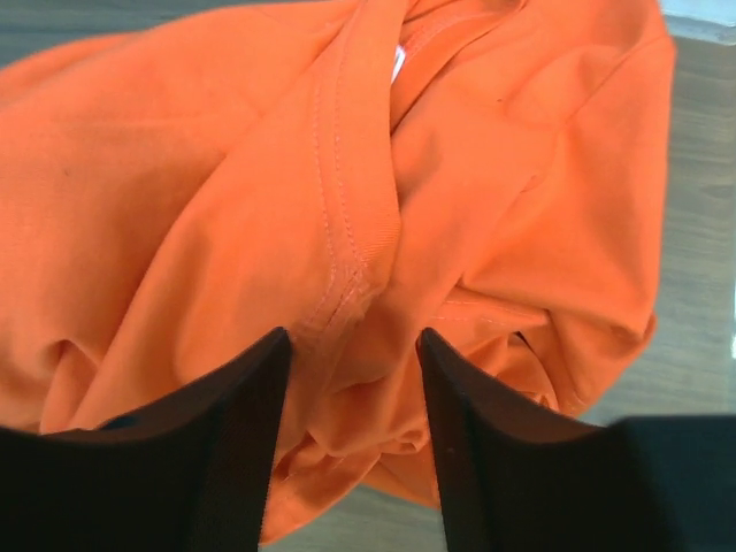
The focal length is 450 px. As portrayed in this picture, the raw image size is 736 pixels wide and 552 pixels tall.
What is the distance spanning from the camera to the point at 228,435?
0.277 feet

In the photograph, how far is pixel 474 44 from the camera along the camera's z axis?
0.189 metres

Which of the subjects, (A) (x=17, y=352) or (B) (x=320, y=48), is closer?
(A) (x=17, y=352)

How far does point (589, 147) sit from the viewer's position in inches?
6.72

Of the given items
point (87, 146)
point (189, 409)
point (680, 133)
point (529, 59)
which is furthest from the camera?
point (680, 133)

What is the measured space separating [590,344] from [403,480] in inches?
4.08

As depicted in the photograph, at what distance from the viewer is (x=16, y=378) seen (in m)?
0.163

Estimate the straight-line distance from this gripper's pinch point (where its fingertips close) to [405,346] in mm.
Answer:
28

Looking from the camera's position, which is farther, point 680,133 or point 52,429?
point 680,133

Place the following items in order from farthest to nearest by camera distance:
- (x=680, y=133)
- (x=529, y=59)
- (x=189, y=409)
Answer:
1. (x=680, y=133)
2. (x=529, y=59)
3. (x=189, y=409)

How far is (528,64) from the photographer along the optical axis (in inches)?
7.10

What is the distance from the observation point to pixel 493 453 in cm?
5.9

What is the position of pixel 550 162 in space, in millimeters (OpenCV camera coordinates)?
(67, -45, 169)

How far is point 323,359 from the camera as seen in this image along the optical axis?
6.34 inches

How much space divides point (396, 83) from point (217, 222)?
0.305 feet

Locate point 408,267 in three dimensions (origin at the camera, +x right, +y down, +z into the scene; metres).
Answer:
(0.014, -0.006, 0.167)

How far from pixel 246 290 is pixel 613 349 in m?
0.143

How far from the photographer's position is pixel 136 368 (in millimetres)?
153

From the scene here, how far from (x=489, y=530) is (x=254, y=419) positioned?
5.7 cm

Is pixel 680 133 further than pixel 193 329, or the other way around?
pixel 680 133

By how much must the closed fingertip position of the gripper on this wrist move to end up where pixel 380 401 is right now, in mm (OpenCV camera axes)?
(9, 29, 23)

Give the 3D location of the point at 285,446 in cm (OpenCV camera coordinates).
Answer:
(-3.1, 6.0, 16.4)

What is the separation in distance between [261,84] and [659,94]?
0.495 feet

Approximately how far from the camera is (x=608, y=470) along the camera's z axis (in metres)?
0.037

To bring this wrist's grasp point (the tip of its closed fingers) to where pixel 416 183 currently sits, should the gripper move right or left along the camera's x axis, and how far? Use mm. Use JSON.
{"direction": "right", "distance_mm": 23}

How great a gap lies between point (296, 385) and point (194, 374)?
3.7cm

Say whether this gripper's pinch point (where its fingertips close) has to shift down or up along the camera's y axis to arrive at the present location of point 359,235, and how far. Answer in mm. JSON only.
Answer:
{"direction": "up", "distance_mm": 33}
